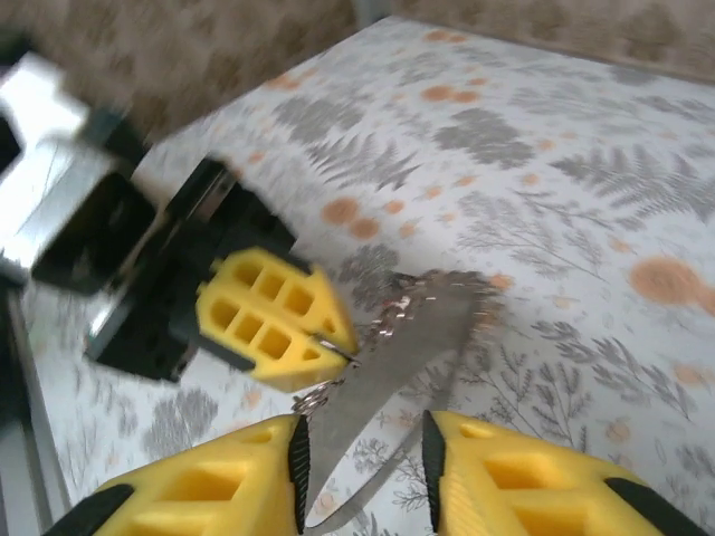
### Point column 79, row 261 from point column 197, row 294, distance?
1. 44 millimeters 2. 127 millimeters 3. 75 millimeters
1

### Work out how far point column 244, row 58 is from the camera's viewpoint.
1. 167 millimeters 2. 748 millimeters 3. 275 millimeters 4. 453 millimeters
2

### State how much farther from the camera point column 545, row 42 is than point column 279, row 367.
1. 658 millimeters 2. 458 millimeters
2

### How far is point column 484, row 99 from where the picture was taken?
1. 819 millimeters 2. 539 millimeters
2

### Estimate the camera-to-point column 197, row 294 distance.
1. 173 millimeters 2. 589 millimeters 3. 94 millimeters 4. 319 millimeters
1

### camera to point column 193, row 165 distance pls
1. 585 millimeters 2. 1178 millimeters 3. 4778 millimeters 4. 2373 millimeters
1

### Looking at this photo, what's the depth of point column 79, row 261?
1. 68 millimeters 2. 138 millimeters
2

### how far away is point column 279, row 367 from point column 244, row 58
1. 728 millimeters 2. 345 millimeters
1

